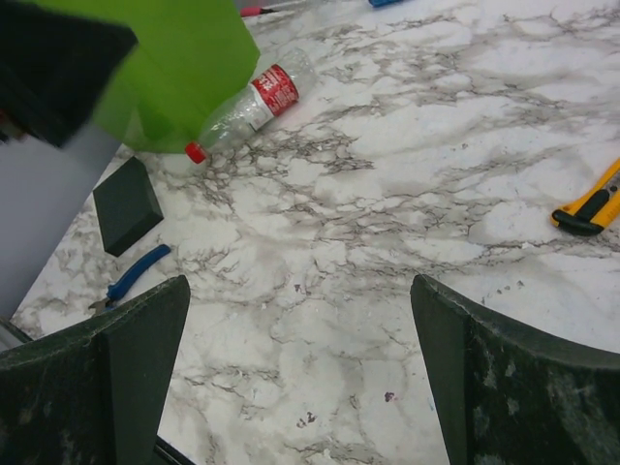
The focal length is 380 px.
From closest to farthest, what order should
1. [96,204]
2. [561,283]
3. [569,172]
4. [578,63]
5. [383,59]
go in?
[561,283] < [569,172] < [578,63] < [383,59] < [96,204]

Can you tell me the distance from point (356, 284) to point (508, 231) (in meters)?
0.156

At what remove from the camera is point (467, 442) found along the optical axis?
96 mm

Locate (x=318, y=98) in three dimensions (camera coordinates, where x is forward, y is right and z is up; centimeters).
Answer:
(56.1, 0.8, 20.3)

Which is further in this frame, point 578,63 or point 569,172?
point 578,63

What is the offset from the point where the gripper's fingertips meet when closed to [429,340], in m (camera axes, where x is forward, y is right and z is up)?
(-0.024, 0.044, -0.015)

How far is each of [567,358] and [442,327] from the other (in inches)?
1.86

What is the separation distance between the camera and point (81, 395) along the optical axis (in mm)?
82

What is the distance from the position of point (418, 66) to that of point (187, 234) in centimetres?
39.7

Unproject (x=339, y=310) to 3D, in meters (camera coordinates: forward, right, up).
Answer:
(0.398, 0.028, -0.079)

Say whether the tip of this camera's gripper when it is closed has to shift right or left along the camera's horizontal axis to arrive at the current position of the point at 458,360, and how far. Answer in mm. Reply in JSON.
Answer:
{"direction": "right", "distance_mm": 44}

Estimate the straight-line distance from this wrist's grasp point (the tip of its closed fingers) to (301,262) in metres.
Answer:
0.296

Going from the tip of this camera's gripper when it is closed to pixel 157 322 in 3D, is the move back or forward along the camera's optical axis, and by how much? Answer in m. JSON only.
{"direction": "back", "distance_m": 0.028}

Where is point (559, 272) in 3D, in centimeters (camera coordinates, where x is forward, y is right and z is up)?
(32.7, 21.4, -3.2)

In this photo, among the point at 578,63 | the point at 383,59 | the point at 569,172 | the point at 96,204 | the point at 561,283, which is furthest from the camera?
the point at 96,204

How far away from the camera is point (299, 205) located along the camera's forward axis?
48.3cm

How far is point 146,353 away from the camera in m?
0.113

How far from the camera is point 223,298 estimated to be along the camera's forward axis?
47.0cm

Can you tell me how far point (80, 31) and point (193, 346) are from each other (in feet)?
1.172

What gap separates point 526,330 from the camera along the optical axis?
0.088 m

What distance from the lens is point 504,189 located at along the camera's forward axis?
0.380 meters

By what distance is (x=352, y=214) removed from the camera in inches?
17.50

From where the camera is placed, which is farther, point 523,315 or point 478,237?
point 478,237

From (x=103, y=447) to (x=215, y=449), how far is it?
1.137ft

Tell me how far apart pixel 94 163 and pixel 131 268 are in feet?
1.116

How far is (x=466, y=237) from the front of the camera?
0.375m

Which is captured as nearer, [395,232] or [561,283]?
[561,283]
